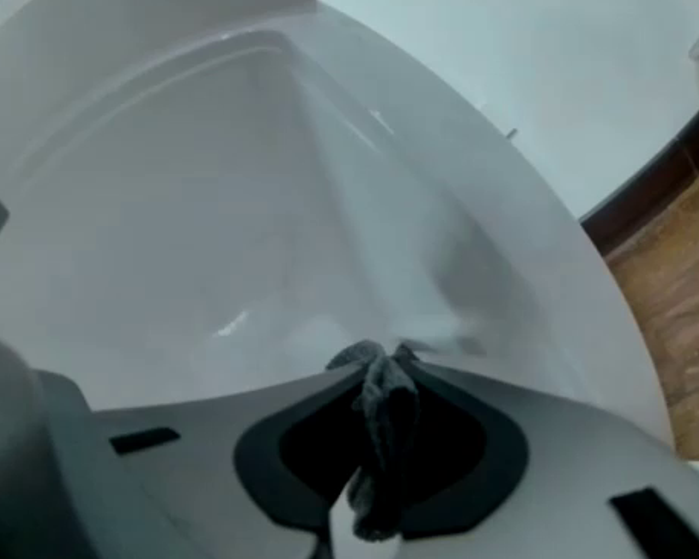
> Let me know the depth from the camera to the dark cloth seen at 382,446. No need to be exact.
9 centimetres
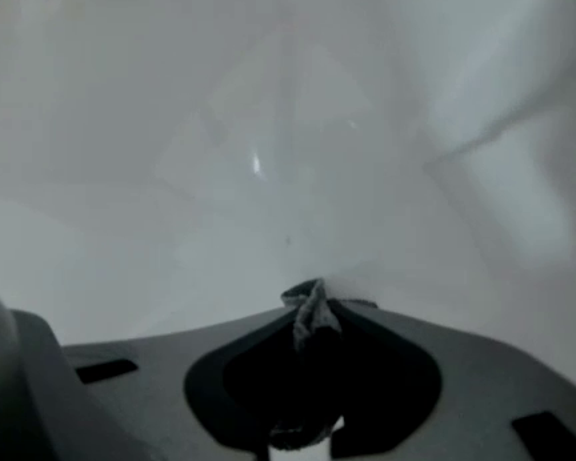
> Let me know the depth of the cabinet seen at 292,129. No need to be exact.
12 centimetres
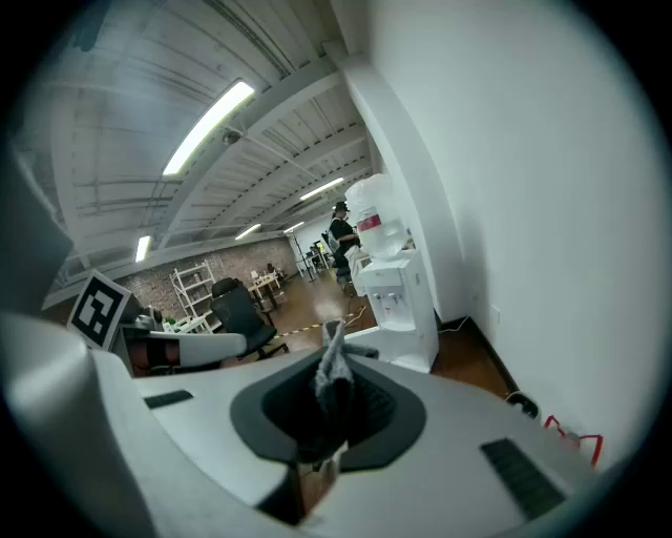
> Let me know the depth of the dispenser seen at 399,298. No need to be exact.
80 centimetres
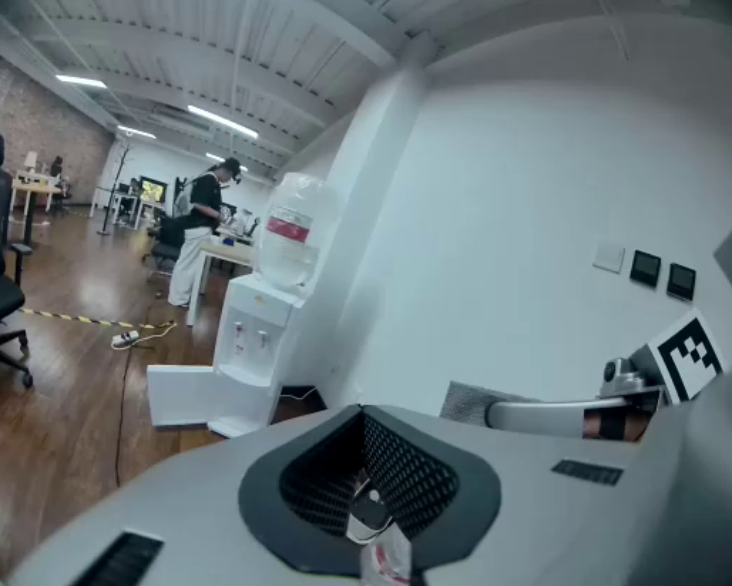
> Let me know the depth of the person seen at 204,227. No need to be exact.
163 centimetres
